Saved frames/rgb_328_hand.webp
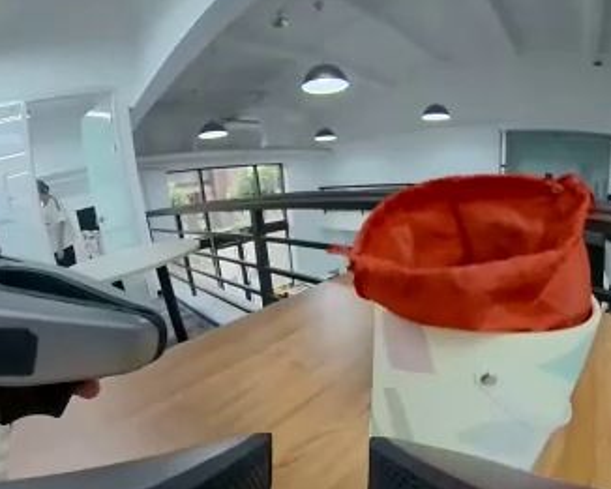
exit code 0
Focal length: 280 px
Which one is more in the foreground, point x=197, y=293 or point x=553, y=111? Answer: point x=197, y=293
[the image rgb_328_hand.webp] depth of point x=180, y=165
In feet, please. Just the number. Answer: 20.6
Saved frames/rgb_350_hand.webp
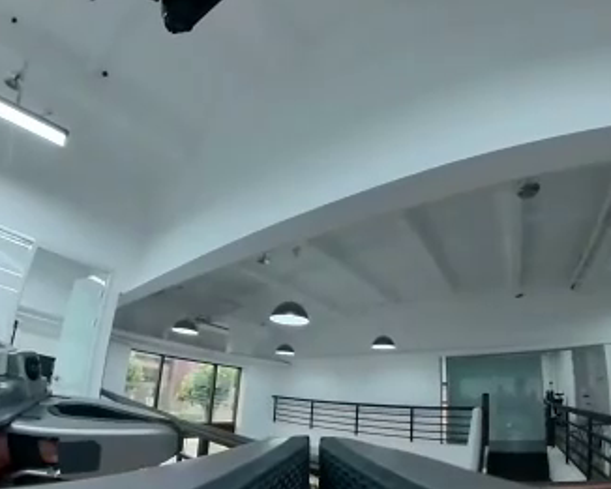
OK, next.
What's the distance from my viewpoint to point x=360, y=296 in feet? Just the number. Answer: 21.3
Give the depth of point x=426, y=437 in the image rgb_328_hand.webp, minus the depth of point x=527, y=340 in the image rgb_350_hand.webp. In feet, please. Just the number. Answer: -15.5
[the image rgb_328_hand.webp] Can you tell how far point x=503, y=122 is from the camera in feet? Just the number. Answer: 17.0
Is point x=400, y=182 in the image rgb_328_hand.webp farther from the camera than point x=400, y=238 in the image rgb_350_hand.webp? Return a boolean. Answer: True
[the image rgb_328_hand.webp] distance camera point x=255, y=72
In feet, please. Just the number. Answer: 17.4
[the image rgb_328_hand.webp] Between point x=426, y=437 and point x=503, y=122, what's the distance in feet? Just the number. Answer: 23.1
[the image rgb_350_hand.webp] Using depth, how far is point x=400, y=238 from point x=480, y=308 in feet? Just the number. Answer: 10.6
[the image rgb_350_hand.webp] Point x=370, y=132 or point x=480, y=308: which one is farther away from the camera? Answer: point x=480, y=308
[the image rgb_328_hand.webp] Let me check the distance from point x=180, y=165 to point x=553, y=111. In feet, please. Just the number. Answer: 26.2
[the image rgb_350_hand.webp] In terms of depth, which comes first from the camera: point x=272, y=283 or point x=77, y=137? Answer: point x=77, y=137
